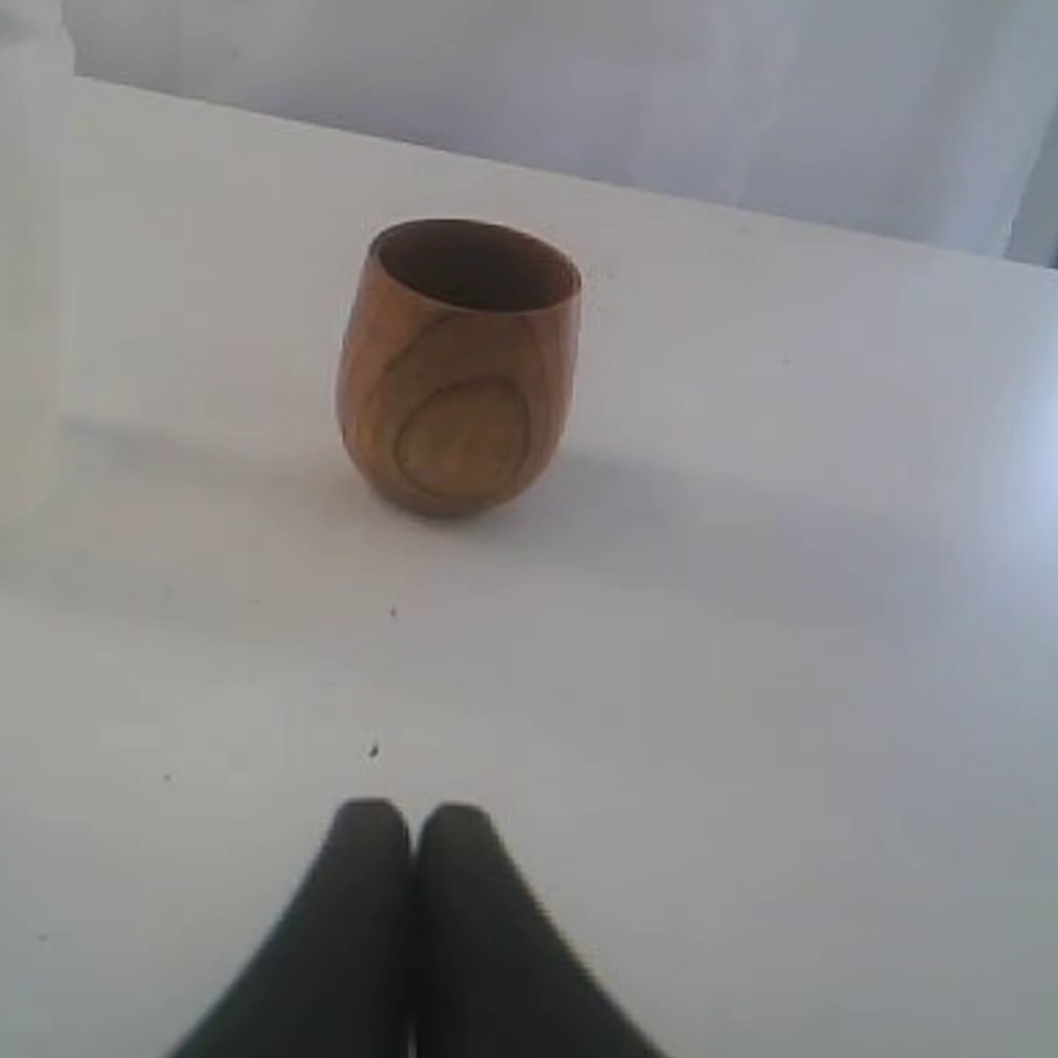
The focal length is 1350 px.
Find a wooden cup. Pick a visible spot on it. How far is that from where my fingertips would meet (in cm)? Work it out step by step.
Where the fingertips would meet: at (417, 956), depth ≈ 12.0 cm
Wooden cup: at (453, 385), depth ≈ 39.2 cm
Ahead = object depth - fingertip depth = 39.2 - 12.0 = 27.2 cm
Right of the fingertips ≈ 1.4 cm
Down from the fingertips ≈ -8.9 cm
Distance = sqrt(ahead^2 + right^2 + down^2) = sqrt(27.2^2 + 1.4^2 + (-8.9)^2) = 28.7 cm
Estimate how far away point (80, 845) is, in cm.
31.2
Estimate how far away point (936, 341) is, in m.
0.61
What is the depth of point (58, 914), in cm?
29.6
